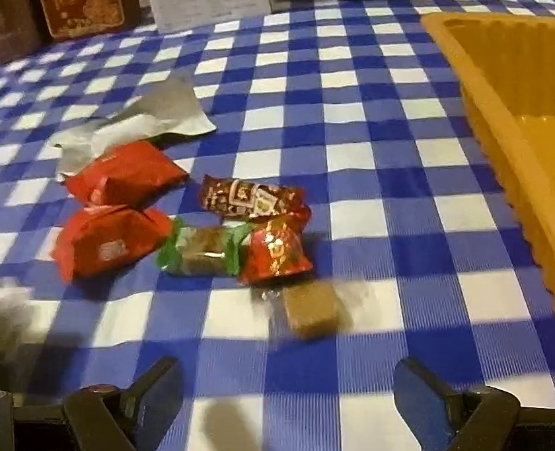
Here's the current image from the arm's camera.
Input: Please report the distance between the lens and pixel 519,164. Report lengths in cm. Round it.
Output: Depth: 16 centimetres.
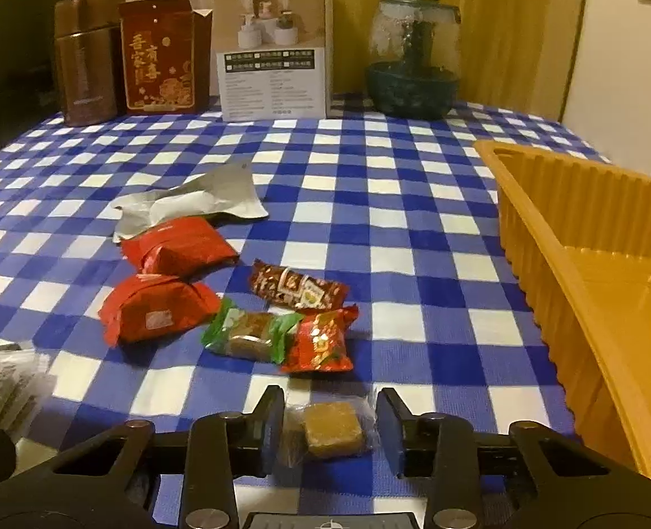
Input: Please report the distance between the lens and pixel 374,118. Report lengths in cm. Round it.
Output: Depth: 52 centimetres.
